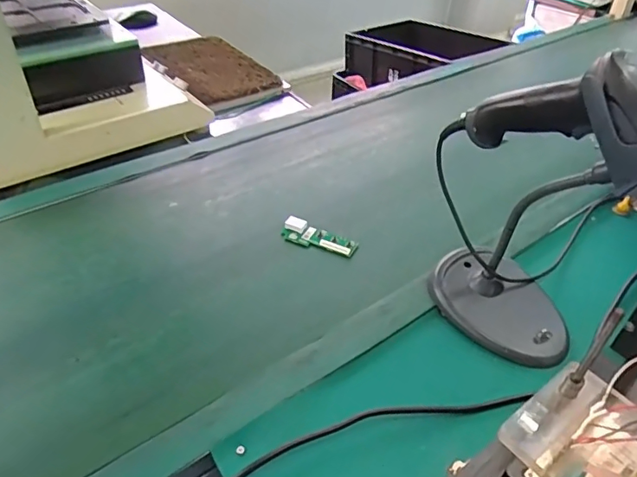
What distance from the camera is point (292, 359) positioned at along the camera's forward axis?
20.53 inches

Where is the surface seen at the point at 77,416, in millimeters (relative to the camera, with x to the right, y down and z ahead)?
(-219, 162, 464)

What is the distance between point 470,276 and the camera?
23.56 inches

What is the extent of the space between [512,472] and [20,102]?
2.544 ft

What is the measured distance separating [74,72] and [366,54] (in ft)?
4.744

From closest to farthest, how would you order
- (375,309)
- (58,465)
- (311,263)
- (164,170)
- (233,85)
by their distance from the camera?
(58,465)
(375,309)
(311,263)
(164,170)
(233,85)

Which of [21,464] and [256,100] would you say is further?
[256,100]

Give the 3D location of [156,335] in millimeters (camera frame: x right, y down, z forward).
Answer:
(-169, 102, 534)

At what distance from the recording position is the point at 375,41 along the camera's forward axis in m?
2.056

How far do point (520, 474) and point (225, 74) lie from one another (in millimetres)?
1050

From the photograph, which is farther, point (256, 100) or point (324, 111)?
point (256, 100)

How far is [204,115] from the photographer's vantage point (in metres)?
0.975

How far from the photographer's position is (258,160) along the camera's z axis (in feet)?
2.687

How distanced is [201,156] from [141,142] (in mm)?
160

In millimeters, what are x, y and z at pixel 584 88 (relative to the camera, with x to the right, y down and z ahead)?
(201, -113, 386)

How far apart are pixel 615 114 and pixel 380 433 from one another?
1.061ft

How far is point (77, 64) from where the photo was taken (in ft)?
2.880

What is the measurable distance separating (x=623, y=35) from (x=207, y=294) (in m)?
1.448

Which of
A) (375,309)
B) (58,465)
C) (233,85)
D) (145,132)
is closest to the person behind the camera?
(58,465)

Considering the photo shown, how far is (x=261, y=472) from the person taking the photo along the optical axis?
42.4 cm

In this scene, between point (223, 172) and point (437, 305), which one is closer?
point (437, 305)

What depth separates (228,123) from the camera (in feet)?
3.396

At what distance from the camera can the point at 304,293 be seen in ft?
2.015
